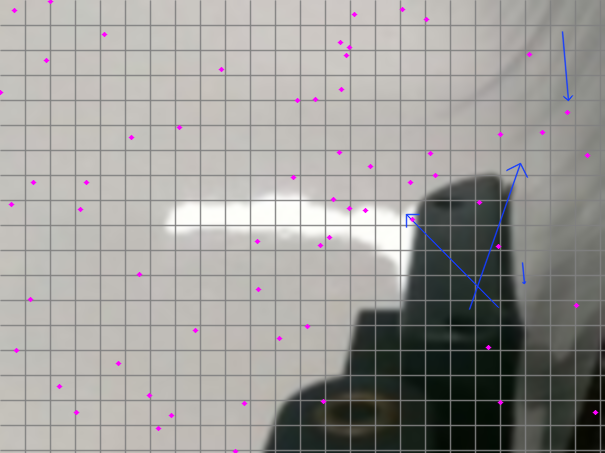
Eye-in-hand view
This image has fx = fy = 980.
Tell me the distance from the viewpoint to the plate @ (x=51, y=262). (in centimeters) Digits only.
16.1
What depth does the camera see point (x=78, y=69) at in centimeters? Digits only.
17.8
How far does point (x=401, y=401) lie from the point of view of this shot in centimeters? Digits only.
7.0
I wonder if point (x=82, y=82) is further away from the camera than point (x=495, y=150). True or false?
True.
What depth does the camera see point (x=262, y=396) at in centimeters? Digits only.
13.1
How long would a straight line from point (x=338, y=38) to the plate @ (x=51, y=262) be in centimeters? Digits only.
5.7
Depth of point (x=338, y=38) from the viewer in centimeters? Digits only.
14.9
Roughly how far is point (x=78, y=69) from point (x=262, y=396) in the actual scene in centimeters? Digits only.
7.6
